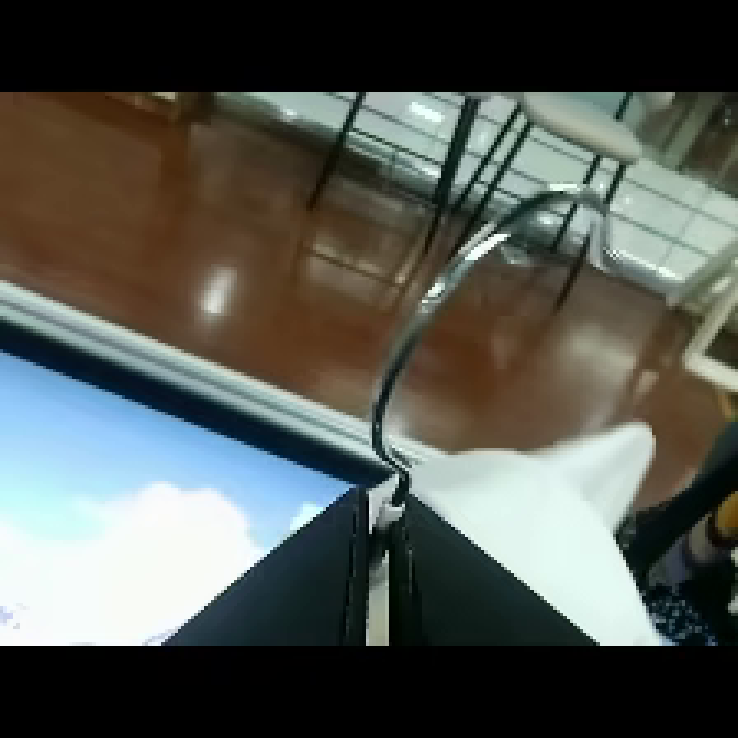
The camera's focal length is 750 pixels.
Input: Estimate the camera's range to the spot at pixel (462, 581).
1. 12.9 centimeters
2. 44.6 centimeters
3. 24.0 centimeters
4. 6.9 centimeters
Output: 1. 12.9 centimeters
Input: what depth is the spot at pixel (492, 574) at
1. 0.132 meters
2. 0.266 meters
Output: 1. 0.132 meters
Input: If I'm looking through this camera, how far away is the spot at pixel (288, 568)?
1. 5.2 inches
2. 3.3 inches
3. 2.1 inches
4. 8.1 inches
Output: 1. 5.2 inches
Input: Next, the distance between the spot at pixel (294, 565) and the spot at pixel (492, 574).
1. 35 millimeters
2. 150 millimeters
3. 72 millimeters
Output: 1. 35 millimeters
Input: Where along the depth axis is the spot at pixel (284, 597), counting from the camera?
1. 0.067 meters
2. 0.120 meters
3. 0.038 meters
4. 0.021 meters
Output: 2. 0.120 meters
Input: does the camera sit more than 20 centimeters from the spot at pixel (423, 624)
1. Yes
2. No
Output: 2. No
